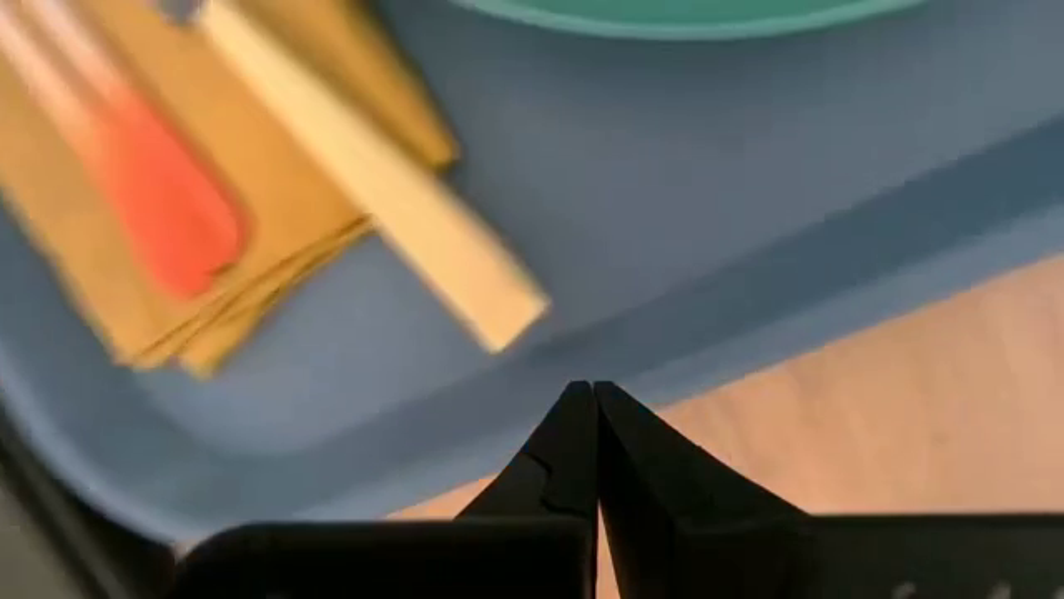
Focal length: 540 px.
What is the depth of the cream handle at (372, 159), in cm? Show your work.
Real span ≈ 1.7 cm
Opposite edges: (341, 188), (391, 142)
Span in the image = √((391 - 341)² + (188 - 142)²) = 68 px
Depth = focal length · real span / span in the image = 540 · 1.7 / 68 = 13.5 cm
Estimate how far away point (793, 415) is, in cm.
14.3
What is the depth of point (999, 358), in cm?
13.3
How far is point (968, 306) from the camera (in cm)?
13.1
